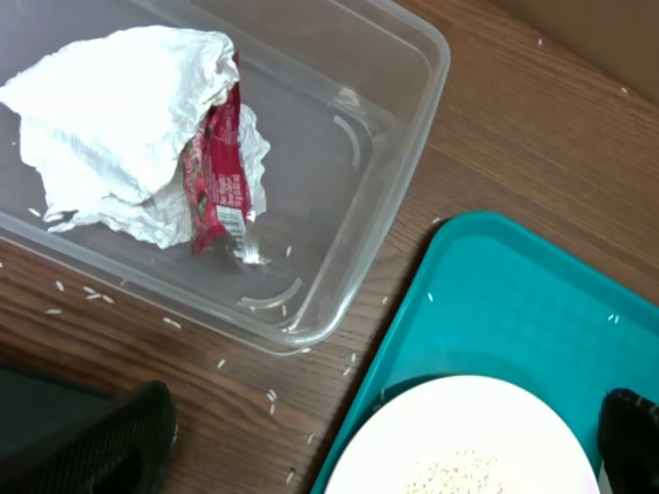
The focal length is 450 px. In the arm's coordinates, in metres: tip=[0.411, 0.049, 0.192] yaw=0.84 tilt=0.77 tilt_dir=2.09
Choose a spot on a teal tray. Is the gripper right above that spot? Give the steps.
Teal tray: pixel (514, 324)
Going straight down, the gripper lands at: (294, 382)
Offset right in the image ≈ 0.155 m
Offset up in the image ≈ 0.041 m
Image right, in the arm's axes = (cos(yaw), sin(yaw)) = (cos(0.84), sin(0.84)) = (0.667, 0.745)
Image up, in the arm's axes = (-sin(yaw), cos(yaw)) = (-0.745, 0.667)
Move = offset right × image right + offset up × image up = 0.155 × (0.667, 0.745) + 0.041 × (-0.745, 0.667) = (0.073, 0.143) m
Goal = tip + move = (0.411, 0.049) + (0.073, 0.143) = (0.484, 0.192) m
Distance to move = √(0.073² + 0.143²) = 0.161 m
Lined up (within 0.02 m)? 0.161 ≥ 0.02, so no
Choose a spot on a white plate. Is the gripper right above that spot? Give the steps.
White plate: pixel (464, 423)
Going straight down, the gripper lands at: (294, 382)
Offset right in the image ≈ 0.108 m
Offset up in the image ≈ -0.025 m
Image right, in the arm's axes = (cos(yaw), sin(yaw)) = (cos(0.84), sin(0.84)) = (0.667, 0.745)
Image up, in the arm's axes = (-sin(yaw), cos(yaw)) = (-0.745, 0.667)
Move = offset right × image right + offset up × image up = 0.108 × (0.667, 0.745) + (-0.025) × (-0.745, 0.667) = (0.091, 0.064) m
Goal = tip + move = (0.411, 0.049) + (0.091, 0.064) = (0.502, 0.113) m
Distance to move = √(0.091² + 0.064²) = 0.111 m
Lined up (within 0.02 m)? 0.111 ≥ 0.02, so no
